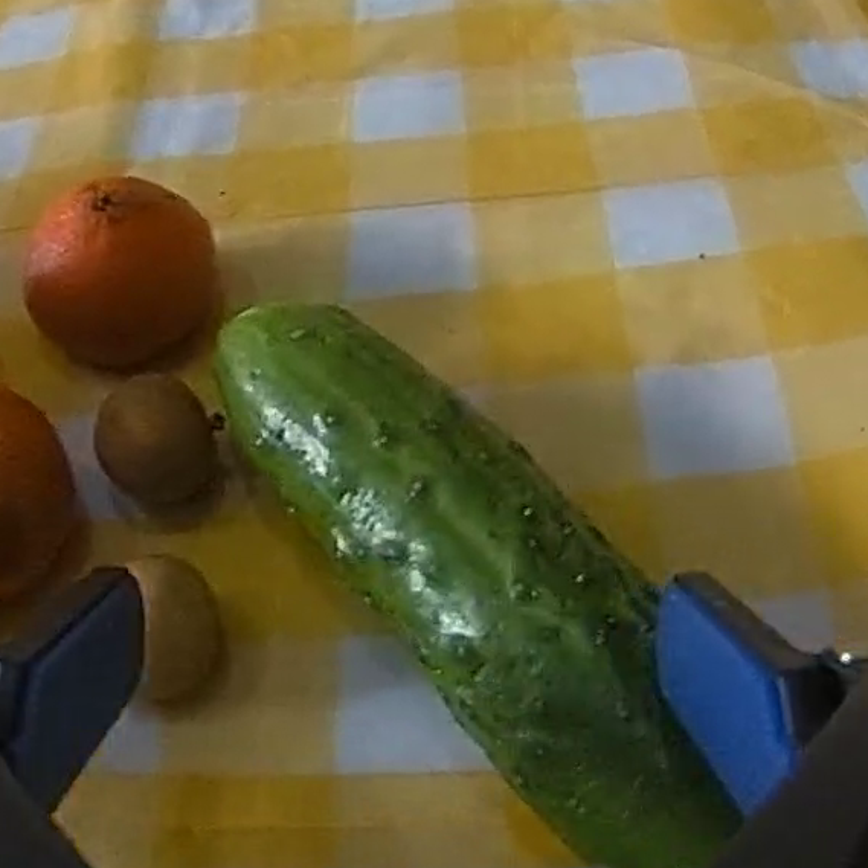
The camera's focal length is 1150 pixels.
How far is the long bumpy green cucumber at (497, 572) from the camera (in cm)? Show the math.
True size ≈ 3.6 cm
Opposite edges: (407, 647), (576, 507)
Apparent size = √((576 − 407)² + (647 − 507)²) = 219 px
Distance from the camera = focal length × true size / apparent size = 1150 × 3.6 / 219 = 18.9 cm
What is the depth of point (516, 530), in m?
0.18
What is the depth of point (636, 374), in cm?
24.1
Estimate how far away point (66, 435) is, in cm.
24.8
